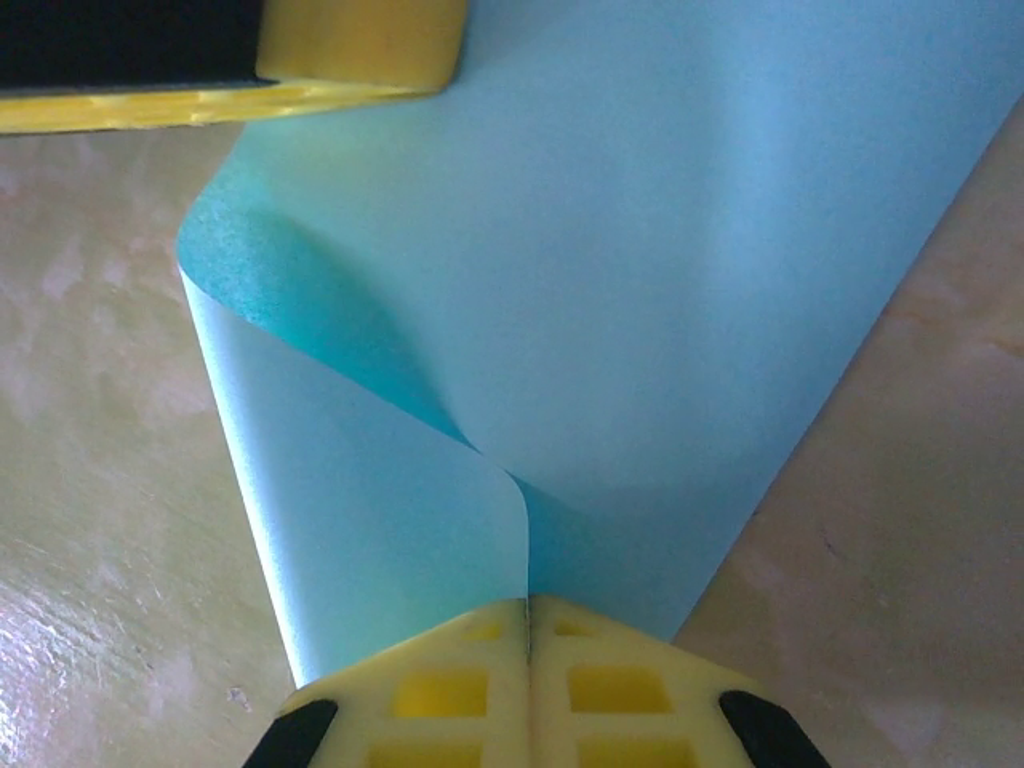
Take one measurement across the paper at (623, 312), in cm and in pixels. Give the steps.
Physical size ≈ 10.9 cm
Edges: (209, 362), (898, 280)
Size in pixels = √((898 − 209)² + (362 − 280)²) = 694 px
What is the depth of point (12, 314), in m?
0.131
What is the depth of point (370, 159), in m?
0.098
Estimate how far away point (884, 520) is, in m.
0.079
